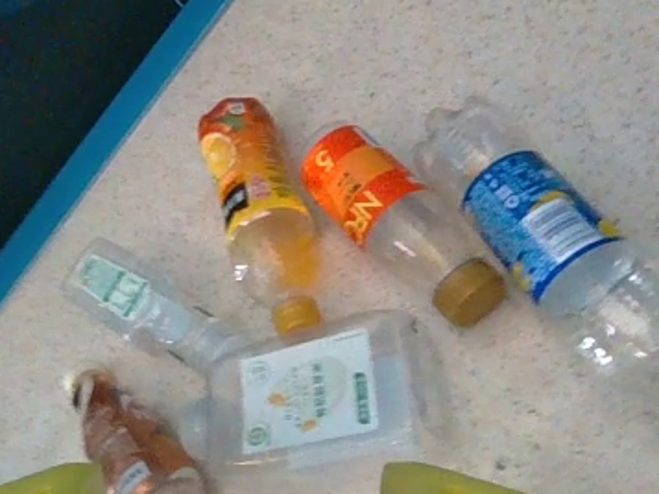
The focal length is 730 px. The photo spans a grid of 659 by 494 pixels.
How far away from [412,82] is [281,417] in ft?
0.907

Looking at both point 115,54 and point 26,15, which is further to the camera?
point 115,54

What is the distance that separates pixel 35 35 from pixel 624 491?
60.6 centimetres

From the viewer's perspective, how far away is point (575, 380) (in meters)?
0.415

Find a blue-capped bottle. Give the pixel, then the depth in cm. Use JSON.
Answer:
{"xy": [558, 249], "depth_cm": 38.7}

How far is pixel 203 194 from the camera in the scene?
609 mm

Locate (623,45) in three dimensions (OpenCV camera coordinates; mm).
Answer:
(188, -131, 491)

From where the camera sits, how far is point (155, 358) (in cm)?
55.3

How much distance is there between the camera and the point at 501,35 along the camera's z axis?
53.9 cm

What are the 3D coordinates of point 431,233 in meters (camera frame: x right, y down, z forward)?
(0.059, -0.008, 0.446)

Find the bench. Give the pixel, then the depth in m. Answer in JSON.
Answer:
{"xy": [597, 19], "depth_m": 0.509}

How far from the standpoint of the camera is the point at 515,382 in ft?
1.404

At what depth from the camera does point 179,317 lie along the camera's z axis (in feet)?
1.659

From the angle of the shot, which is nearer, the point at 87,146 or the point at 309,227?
the point at 309,227

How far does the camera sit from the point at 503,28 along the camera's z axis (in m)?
0.541

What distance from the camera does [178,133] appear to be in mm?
661

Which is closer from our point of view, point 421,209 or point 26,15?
point 421,209

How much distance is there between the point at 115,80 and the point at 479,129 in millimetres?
448

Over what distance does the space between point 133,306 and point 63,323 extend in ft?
0.496
